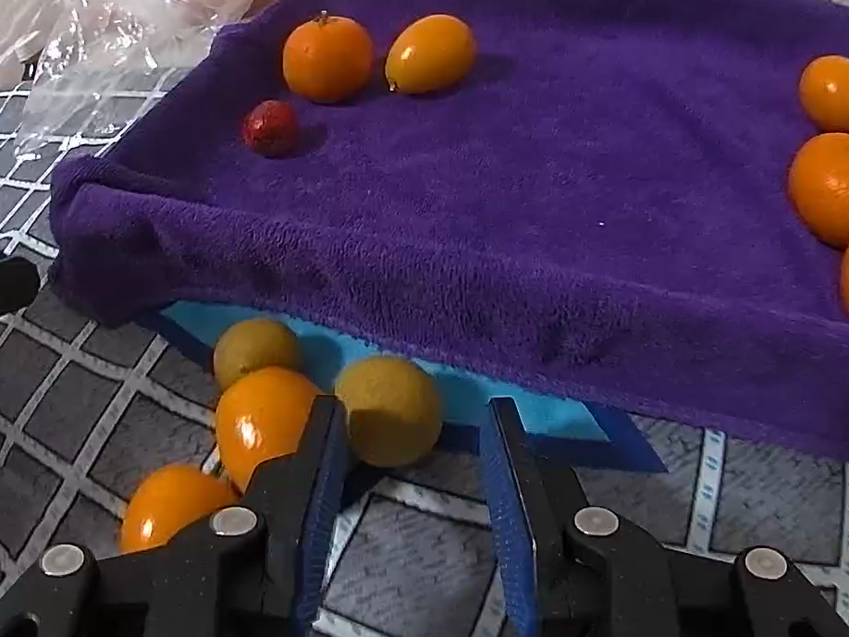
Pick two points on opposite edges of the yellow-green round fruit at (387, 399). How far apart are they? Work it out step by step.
True span ≈ 2.7 cm
Endpoints: (375, 356), (407, 463)
Span in the image = sqrt((407 - 375)^2 + (463 - 356)^2) = 112 px
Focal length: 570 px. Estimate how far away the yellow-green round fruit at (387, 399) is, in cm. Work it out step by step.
Distance from the camera = focal length * true span / span in the image = 570 * 2.7 / 112 = 13.7 cm
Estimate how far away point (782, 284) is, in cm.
14.4
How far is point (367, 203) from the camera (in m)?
0.201
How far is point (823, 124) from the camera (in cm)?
18.0
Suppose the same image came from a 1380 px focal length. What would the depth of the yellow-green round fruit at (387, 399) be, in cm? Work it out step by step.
Distance from the camera = focal length * true span / span in the image = 1380 * 2.7 / 112 = 33.3 cm
